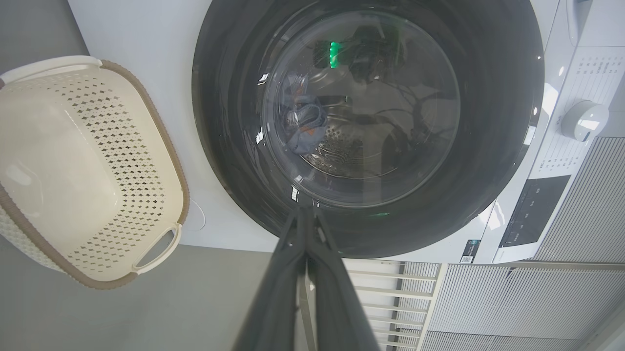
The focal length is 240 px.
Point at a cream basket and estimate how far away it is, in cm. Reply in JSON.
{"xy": [94, 193], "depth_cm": 40.9}
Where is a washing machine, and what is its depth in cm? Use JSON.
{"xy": [426, 81], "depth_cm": 33.6}
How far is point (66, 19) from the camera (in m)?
0.351
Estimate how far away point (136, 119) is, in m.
0.380
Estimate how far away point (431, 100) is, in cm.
34.2
